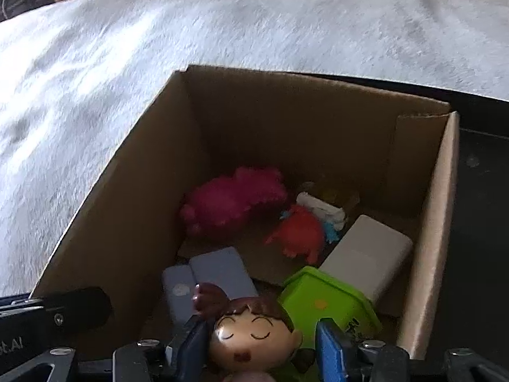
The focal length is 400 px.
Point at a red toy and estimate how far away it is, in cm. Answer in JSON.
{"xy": [299, 231], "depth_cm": 22.6}
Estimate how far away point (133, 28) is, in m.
0.524
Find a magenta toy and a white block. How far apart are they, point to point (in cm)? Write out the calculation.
Magenta toy: at (232, 199), depth ≈ 23.6 cm
White block: at (368, 253), depth ≈ 21.5 cm
Gap across the image ≈ 8.2 cm
Depth gap = 23.6 - 21.5 = 2.1 cm
Total distance = √(gap across the image² + depth gap²) = √(8.2² + 2.1²) = 8.5 cm
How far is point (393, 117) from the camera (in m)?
0.190
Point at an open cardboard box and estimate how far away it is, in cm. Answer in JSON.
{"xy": [142, 174], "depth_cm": 21.1}
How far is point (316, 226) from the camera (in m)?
0.225
